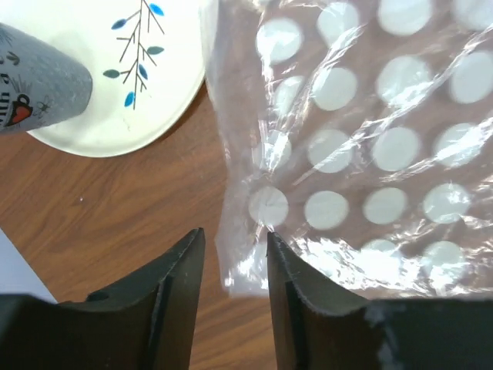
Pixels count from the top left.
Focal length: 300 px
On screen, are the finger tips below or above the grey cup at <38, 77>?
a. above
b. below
b

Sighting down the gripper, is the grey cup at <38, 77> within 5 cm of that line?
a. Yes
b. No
b

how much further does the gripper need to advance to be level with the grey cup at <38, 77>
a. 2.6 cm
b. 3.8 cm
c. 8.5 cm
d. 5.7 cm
c

